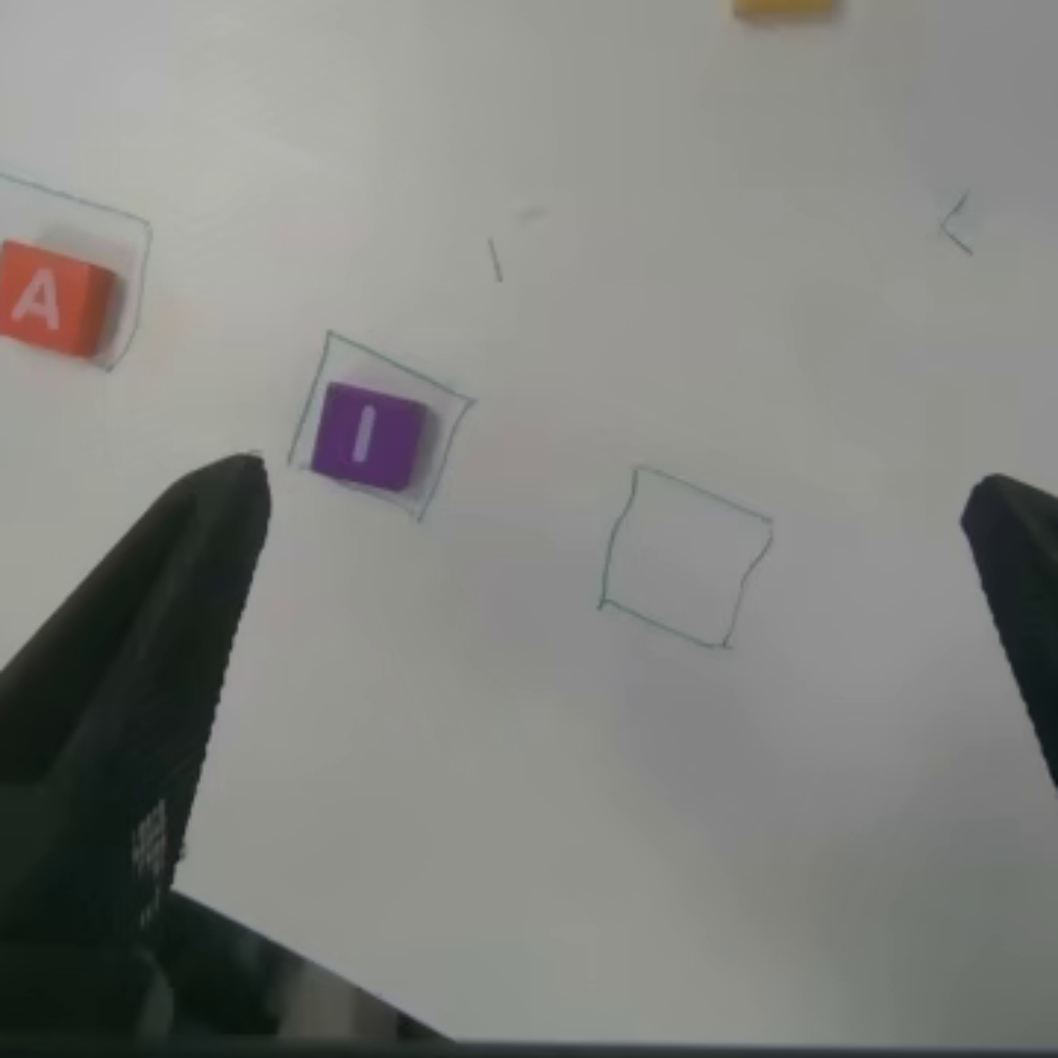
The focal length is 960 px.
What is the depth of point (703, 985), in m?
0.34
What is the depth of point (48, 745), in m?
0.08
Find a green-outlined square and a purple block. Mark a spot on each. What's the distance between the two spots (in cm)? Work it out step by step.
Green-outlined square: pixel (683, 559), depth ≈ 32.3 cm
Purple block: pixel (368, 430), depth ≈ 30.5 cm
Offset in the image plane ≈ 11.1 cm
Depth offset = 32.3 - 30.5 = 1.8 cm
Straight-line distance = sqrt(offset in the image plane^2 + depth offset^2) = sqrt(11.1^2 + 1.8^2) = 11.2 cm
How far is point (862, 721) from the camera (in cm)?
32.9
